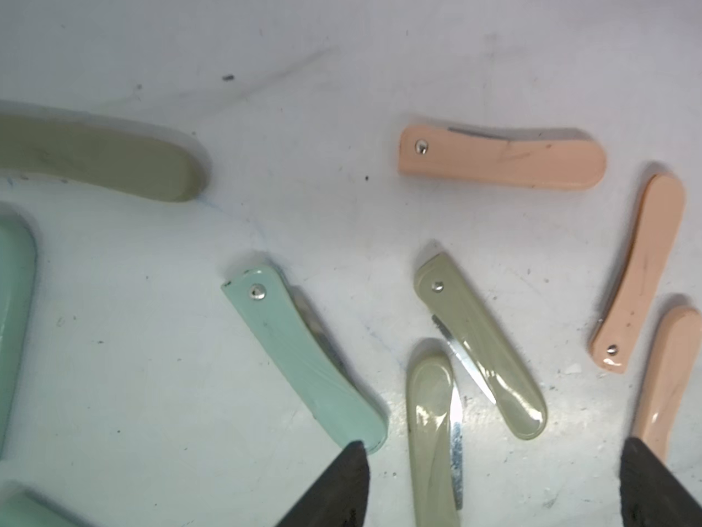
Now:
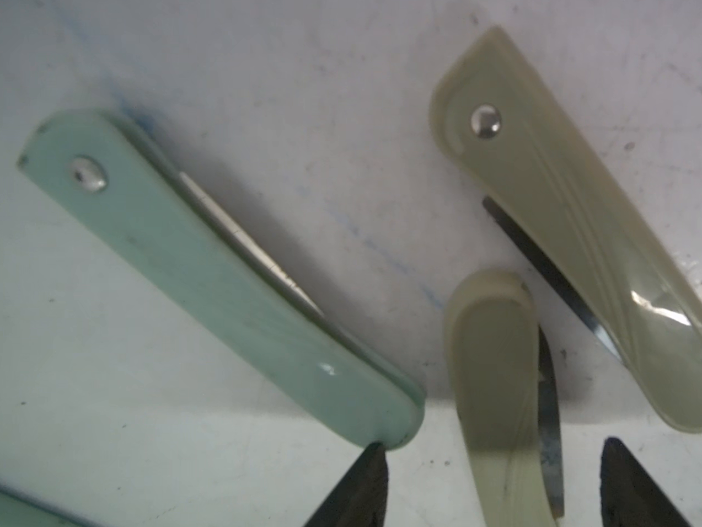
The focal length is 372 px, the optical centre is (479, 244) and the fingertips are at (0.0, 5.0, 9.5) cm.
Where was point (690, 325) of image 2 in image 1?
[521, 380]
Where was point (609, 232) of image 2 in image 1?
[486, 335]
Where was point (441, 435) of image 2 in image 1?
[394, 453]
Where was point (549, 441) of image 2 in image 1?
[455, 452]
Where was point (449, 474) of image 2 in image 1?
[395, 483]
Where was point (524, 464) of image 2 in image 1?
[441, 464]
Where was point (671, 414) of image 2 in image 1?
[516, 428]
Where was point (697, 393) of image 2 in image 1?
[528, 418]
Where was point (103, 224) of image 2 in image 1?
[253, 316]
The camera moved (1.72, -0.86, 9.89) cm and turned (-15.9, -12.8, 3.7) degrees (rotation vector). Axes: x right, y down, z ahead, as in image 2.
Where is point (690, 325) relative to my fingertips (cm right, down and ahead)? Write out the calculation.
In image 1: (521, 380)
Lens distortion: small
Corrected for the turn = (521, 380) rotated by (15.9, 12.8, -3.7) degrees = (610, 269)
Shift in x = 610 - 690 = -80 px
Pixels from centre = 610 - 479 = 131 px
Depth = (focal length * move right - pixels from centre * move ahead) / shift = (372 * 1.72 - 131 * 9.89) / (-80) = (639.84 - 1295.59) / (-80) = -655.75 / (-80) = 8.2 cm
Right of the camera = (x - centre x) * depth / focal length = (690 - 479) * 8.2 / 372 = 4.7 cm
Down from the camera = (y - centre y) * depth / focal length = (325 - 244) * 8.2 / 372 = 1.8 cm
Offset = (right, down, depth) - fingertips = (4.7, 1.8, 8.2) - (0.0, 5.0, 9.5) = (4.7, -3.2, -1.3) cm
Would the fingertips close on that exact spot? no
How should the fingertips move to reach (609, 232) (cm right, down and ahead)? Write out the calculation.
In image 1: (486, 335)
Lens distortion: small
Corrected for the turn = (486, 335) rotated by (15.9, 12.8, -3.7) degrees = (573, 227)
Shift in x = 573 - 609 = -36 px
Pixels from centre = 573 - 479 = 94 px
Depth = (focal length * move right - pixels from centre * move ahead) / shift = (372 * 1.72 - 94 * 9.89) / (-36) = (639.84 - 929.66) / (-36) = -289.82 / (-36) = 8.1 cm
Right of the camera = (x - centre x) * depth / focal length = (609 - 479) * 8.1 / 372 = 2.8 cm
Down from the camera = (y - centre y) * depth / focal length = (232 - 244) * 8.1 / 372 = -0.3 cm
Offset = (right, down, depth) - fingertips = (2.8, -0.3, 8.1) - (0.0, 5.0, 9.5) = (2.8, -5.3, -1.4) cm
Would the fingertips close on that exact spot? no
